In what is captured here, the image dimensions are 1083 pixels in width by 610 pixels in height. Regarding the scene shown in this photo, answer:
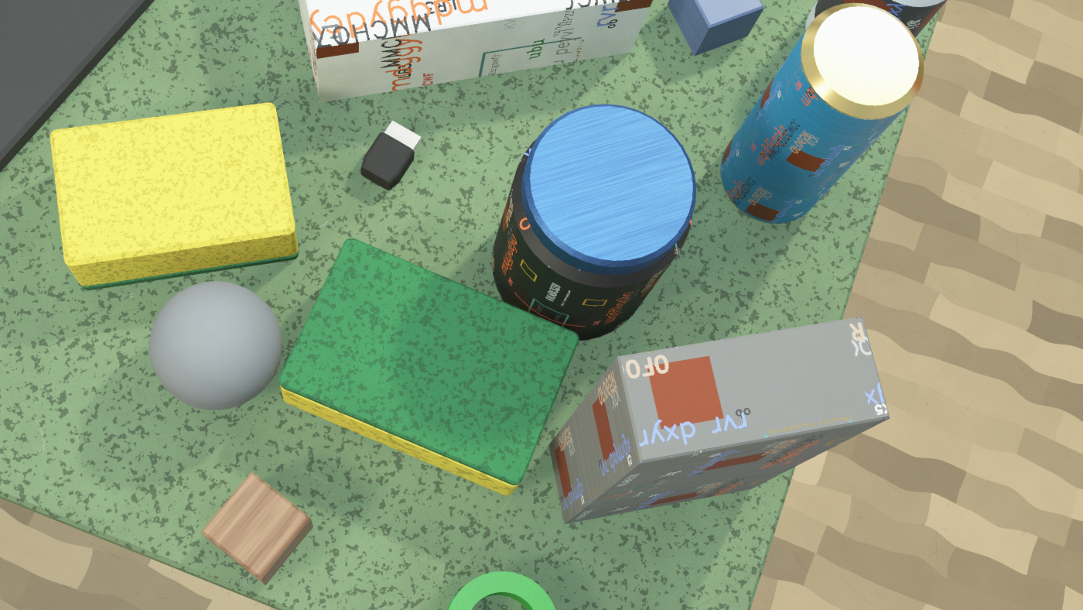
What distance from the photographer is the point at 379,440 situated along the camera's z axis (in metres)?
0.588

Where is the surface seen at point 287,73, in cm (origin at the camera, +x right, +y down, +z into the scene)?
(-12.6, -11.5, 64.0)

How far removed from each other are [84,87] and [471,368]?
23.8cm

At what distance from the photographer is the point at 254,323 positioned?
1.808ft

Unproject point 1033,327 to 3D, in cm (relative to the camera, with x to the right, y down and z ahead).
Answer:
(56.7, 2.6, 148.7)

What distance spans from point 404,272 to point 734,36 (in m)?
0.224

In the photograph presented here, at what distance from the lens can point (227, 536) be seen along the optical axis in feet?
1.777

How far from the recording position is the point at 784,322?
0.638 metres

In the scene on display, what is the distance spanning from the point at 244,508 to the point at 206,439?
5.3 cm

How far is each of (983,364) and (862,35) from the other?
1.018m

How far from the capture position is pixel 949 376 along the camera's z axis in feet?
4.776

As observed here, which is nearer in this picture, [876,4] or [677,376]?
[677,376]

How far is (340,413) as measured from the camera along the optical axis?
565 millimetres

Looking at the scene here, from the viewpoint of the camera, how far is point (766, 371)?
1.471 ft

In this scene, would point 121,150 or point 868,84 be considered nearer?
point 868,84

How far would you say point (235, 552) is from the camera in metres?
0.540

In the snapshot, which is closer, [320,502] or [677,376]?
[677,376]
